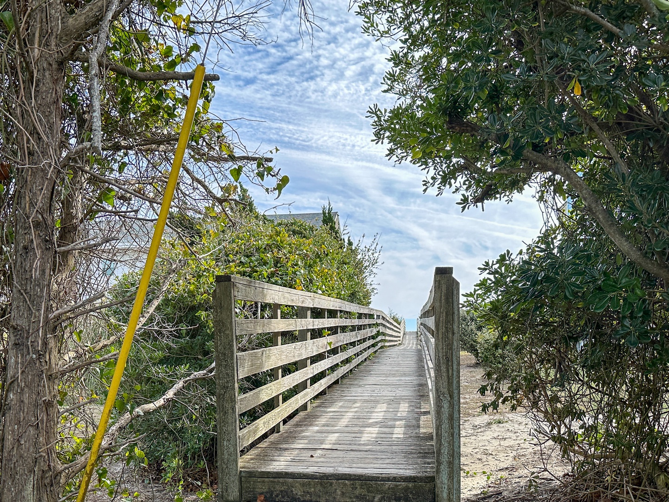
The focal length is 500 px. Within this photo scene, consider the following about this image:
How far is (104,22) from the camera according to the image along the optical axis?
2480mm

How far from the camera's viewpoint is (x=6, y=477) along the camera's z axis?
8.14ft

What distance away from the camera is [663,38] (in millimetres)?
3029

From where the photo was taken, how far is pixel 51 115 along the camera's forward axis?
2.60 metres

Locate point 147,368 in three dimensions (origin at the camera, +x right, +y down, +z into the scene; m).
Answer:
(-2.22, 1.39, 5.95)

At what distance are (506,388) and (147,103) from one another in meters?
7.81

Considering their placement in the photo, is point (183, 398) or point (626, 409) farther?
point (183, 398)

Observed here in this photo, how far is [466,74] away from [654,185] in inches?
51.5

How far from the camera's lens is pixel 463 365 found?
50.6 ft

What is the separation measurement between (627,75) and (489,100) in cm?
83

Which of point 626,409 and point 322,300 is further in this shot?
point 322,300

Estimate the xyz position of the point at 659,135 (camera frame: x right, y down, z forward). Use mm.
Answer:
(2178, -775, 3359)

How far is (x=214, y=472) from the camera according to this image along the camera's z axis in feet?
19.3

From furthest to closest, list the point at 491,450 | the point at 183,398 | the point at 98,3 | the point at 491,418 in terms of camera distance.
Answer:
the point at 491,418
the point at 491,450
the point at 183,398
the point at 98,3

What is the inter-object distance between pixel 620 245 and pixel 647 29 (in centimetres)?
140

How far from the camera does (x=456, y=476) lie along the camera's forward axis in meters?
2.85

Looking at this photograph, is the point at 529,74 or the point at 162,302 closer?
the point at 529,74

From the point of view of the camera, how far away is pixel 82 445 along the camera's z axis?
3344 mm

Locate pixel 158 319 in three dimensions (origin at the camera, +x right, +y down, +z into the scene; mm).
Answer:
(-1382, 535, 3934)

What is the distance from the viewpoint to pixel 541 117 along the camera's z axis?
3037 millimetres

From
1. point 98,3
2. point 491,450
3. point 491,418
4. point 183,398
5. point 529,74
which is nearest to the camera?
point 98,3

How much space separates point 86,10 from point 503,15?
2380 millimetres

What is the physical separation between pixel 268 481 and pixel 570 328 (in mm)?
2336
